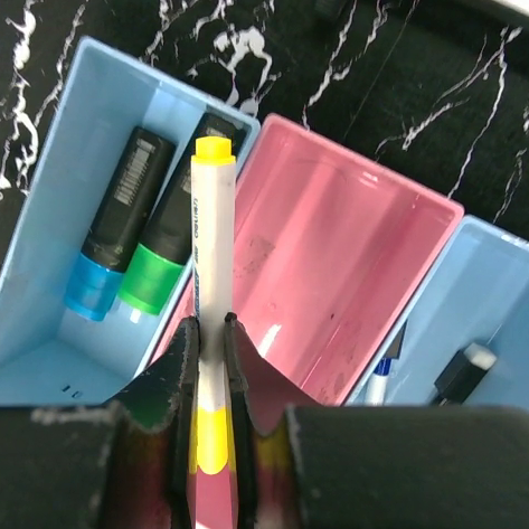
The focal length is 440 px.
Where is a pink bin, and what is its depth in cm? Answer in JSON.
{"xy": [348, 214], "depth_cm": 21.9}
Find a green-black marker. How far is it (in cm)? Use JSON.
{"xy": [163, 239], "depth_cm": 22.0}
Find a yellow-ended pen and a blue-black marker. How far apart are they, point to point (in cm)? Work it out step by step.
Yellow-ended pen: at (211, 239), depth ≈ 12.8 cm
Blue-black marker: at (107, 239), depth ≈ 22.8 cm
Offset in the image plane ≈ 5.6 cm
Depth offset = 22.8 − 12.8 = 10.0 cm
Distance = √(offset in the image plane² + depth offset²) = √(5.6² + 10.0²) = 11.5 cm
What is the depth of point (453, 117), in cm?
20.4
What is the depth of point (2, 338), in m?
0.209
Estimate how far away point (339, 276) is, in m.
0.227
